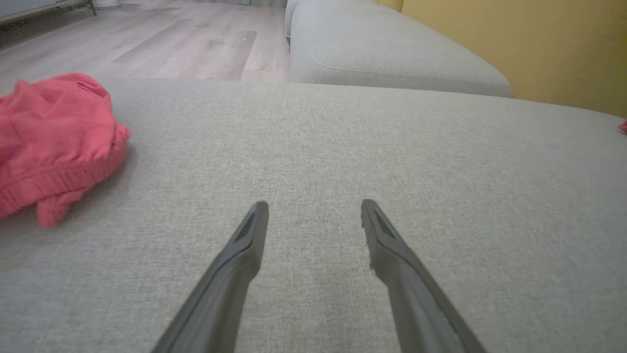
the yellow backrest at 515,43 distance from lens - 0.650 metres
the crumpled garment at 54,142 depth from viewpoint - 0.134 metres
the crumpled garment at 54,142–the yellow backrest at 515,43 distance - 0.971 metres
distance camera to the surface at 527,134 - 0.275 metres
the surface at 470,91 depth from viewpoint - 0.583 metres
depth of the surface at 493,283 - 0.142 metres
the surface at 443,26 observed depth - 0.968 metres
